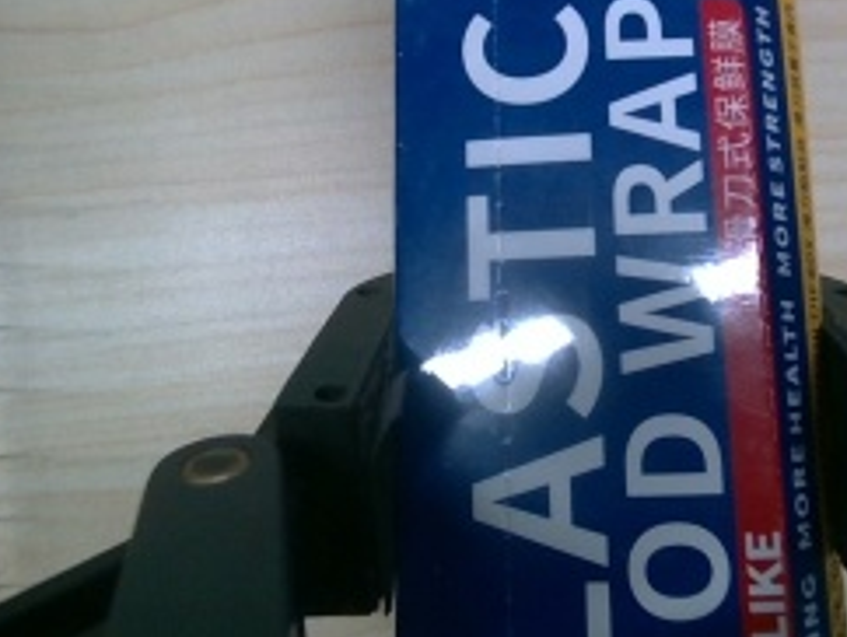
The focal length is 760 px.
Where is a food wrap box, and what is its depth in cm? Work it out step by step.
Position in the image: (617, 568)
Edge pixels: (397, 280), (813, 280)
Size in the image = 813 − 397 = 416 px
Actual size ≈ 4.6 cm
Depth = focal length × actual size ÷ size in the image = 760 × 4.6 ÷ 416 = 8.4 cm
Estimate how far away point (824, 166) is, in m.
0.182
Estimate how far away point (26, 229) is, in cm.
15.8
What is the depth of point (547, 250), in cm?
8.4
